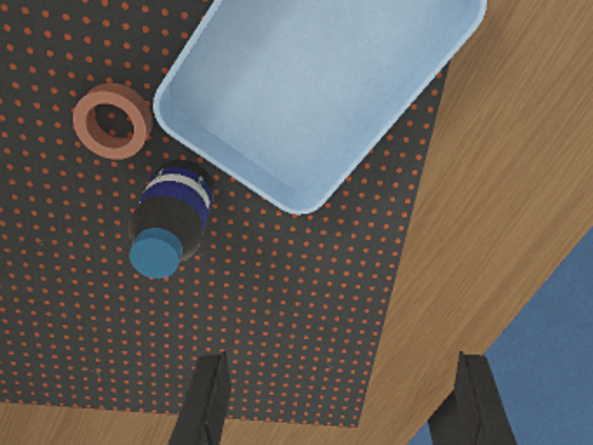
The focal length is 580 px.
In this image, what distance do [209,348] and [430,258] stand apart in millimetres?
219

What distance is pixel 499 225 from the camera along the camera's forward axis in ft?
1.549

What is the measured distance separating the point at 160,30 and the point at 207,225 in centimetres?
14.8

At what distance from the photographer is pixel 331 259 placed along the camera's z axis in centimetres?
49.1

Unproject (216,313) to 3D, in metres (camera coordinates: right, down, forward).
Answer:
(-0.071, 0.081, 0.521)

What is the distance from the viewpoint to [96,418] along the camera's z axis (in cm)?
59.0

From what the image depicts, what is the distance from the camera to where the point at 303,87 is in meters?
0.418

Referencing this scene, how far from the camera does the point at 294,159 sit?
44.4cm

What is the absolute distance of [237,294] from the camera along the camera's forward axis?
1.676 feet

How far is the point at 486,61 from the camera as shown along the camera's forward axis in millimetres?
409

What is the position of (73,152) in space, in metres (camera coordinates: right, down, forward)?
(-0.163, -0.051, 0.450)

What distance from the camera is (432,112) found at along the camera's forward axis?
0.427 metres
